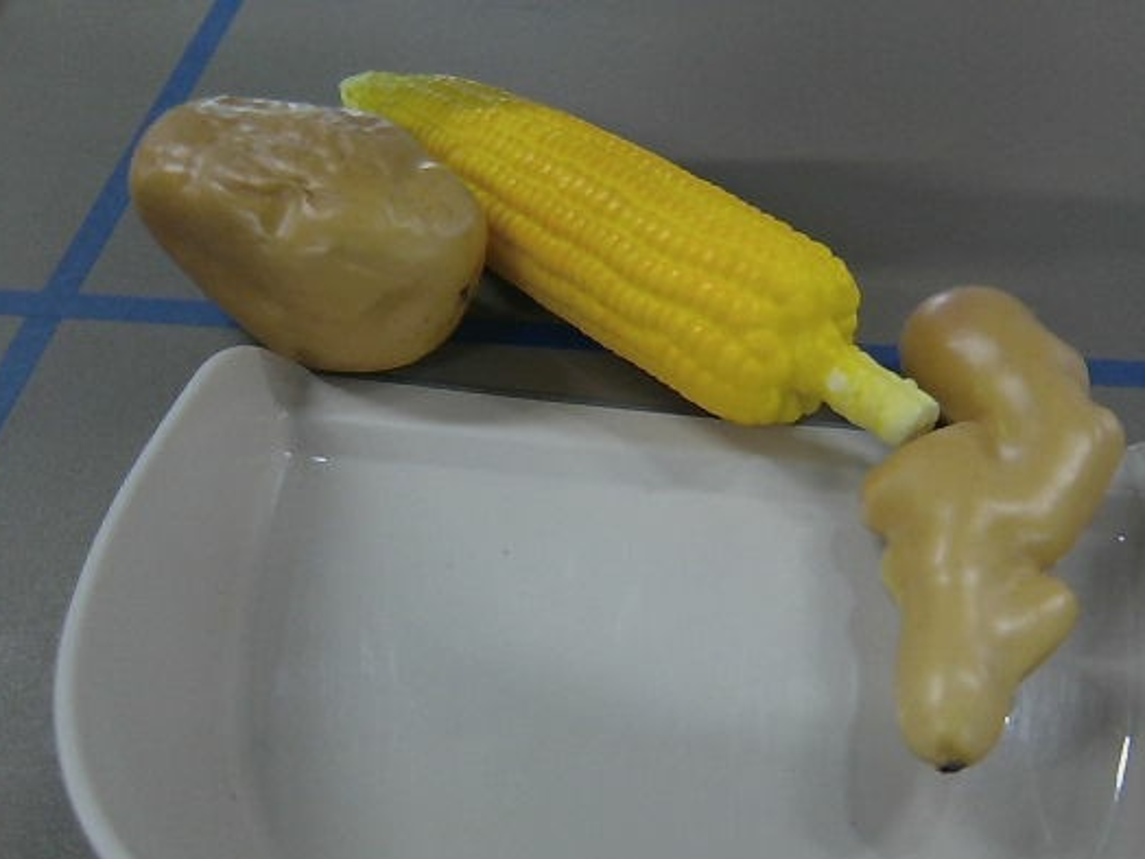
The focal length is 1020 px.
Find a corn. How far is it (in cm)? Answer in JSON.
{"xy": [733, 307], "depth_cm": 23.5}
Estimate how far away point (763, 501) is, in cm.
25.2
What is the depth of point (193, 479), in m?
0.222
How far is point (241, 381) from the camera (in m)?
0.243
